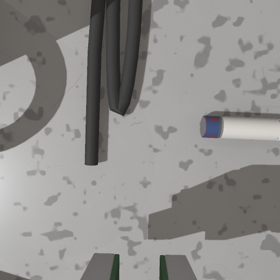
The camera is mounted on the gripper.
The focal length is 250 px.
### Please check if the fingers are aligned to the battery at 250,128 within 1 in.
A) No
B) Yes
A

